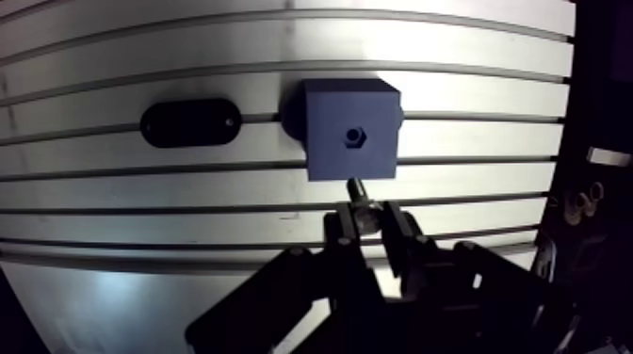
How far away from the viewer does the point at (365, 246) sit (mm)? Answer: About 416 millimetres from the camera.
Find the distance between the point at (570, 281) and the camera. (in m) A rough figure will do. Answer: It's about 1.78 metres away.
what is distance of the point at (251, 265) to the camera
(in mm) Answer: Roughly 419 millimetres from the viewpoint.
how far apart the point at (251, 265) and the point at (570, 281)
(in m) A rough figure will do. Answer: Just about 2.30 metres.
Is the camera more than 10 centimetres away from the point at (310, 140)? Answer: Yes
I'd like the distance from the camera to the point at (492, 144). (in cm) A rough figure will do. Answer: Looks like 36 centimetres.
